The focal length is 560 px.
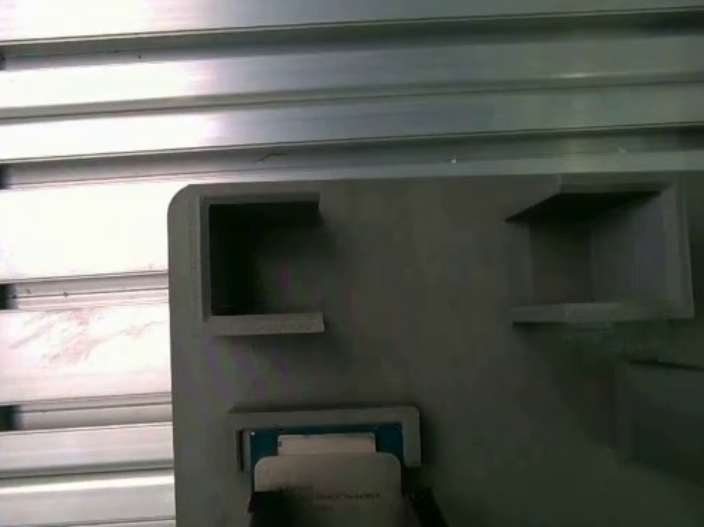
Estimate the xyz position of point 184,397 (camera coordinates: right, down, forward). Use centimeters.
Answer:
(-5.3, 4.2, 17.2)

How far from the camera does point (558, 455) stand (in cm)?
18.1

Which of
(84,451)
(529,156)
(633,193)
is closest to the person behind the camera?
(633,193)

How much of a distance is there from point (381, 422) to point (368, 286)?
1.68 inches

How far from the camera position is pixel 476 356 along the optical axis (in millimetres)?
181

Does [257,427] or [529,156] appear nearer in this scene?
[257,427]

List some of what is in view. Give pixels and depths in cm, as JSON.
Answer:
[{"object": "cpu", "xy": [329, 507], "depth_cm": 15.3}]

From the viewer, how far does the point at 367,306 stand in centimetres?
18.0

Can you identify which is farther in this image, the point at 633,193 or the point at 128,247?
the point at 128,247

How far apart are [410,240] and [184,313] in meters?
0.076

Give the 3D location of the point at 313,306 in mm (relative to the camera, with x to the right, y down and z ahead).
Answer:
(-12, 14, 179)

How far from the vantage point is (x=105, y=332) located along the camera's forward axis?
0.583 feet

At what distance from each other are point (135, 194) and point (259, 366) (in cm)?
7.0

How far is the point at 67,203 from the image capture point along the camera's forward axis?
180mm

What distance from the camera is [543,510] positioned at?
17.9 cm

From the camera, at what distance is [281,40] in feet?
0.629

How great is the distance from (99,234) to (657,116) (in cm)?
19.2

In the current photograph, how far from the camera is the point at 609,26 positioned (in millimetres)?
202
